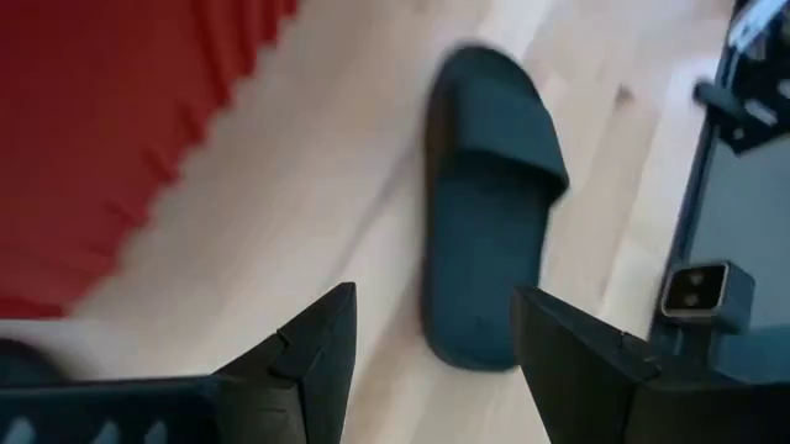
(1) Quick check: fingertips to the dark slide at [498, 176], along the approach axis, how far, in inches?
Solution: 7.3
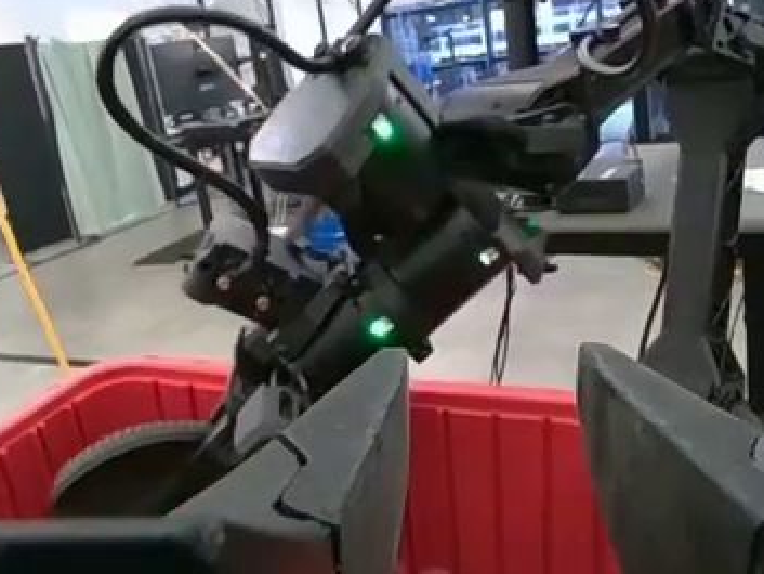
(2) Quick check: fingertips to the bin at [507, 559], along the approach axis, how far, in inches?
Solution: 10.5
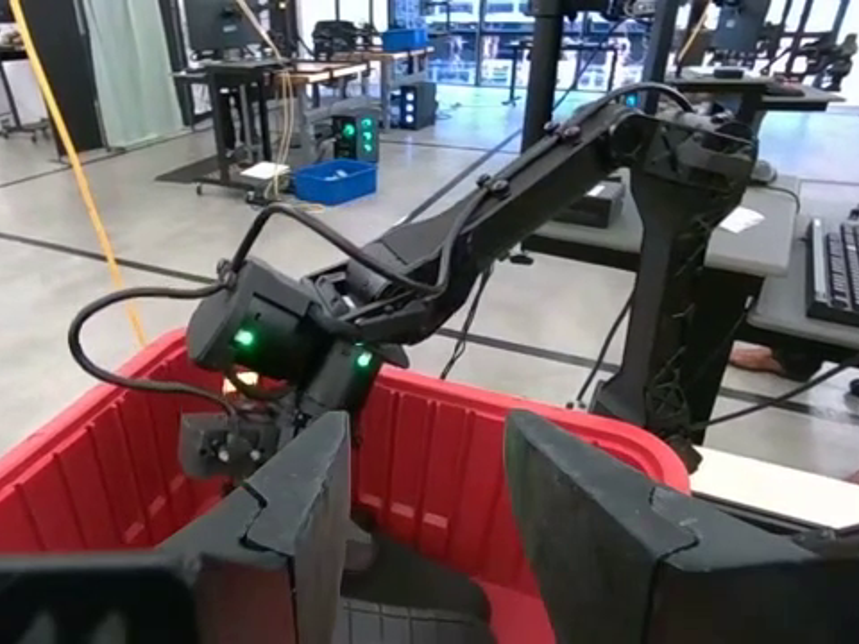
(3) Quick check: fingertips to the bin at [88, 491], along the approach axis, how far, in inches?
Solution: 10.8
